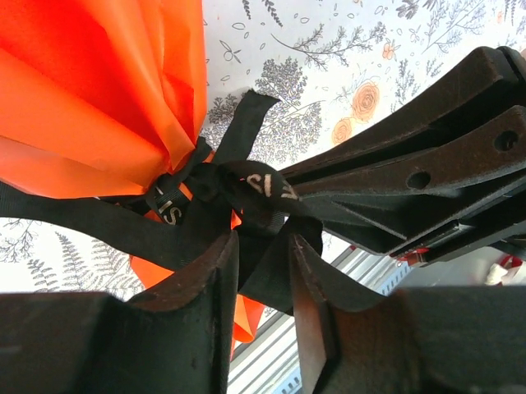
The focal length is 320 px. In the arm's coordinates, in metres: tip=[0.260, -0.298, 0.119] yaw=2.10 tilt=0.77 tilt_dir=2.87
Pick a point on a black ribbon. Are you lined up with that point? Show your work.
Black ribbon: pixel (255, 185)
Spot straight below the gripper: (234, 218)
Gap right in the image: about -0.001 m
Gap up in the image: about 0.025 m
Image right, in the arm's axes = (cos(yaw), sin(yaw)) = (cos(2.10), sin(2.10)) = (-0.505, 0.863)
Image up, in the arm's axes = (-sin(yaw), cos(yaw)) = (-0.863, -0.505)
Move = gap right * image right + gap up * image up = -0.001 * (-0.505, 0.863) + 0.025 * (-0.863, -0.505) = (-0.021, -0.013) m
Goal = tip + move = (0.260, -0.298) + (-0.021, -0.013) = (0.239, -0.311) m
Length of the move = sqrt((-0.021)^2 + (-0.013)^2) = 0.025 m
Lined up (within 0.02 m)? 0.025 >= 0.02, so no
